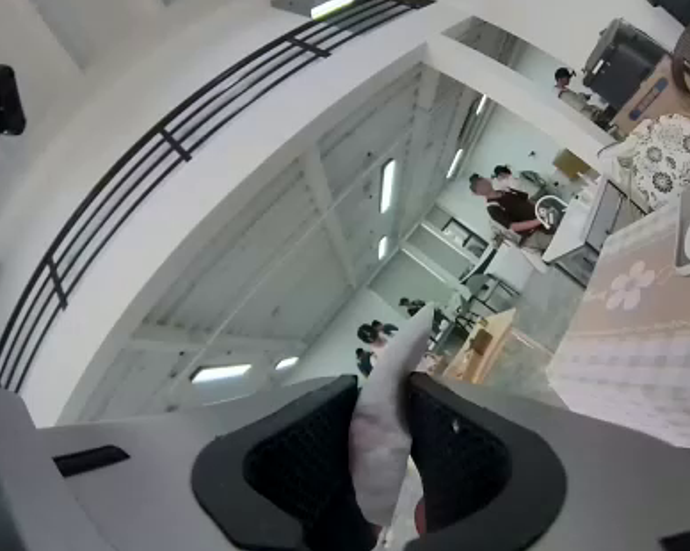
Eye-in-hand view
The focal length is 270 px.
### How far does the camera sit from the spot at (x=505, y=262)? Answer in a sentence.
That's 3.84 m.

### How much distance separates the camera from the small white soft packet at (x=383, y=443)? Tell me briefly.
Looks like 0.09 m.

### The spot at (x=242, y=221) is how far from the camera? Tell me briefly.
Roughly 2.15 m.

### Tell me the distance from the viewpoint to the spot at (x=272, y=262). Tell me briefly.
Roughly 2.88 m from the viewpoint.

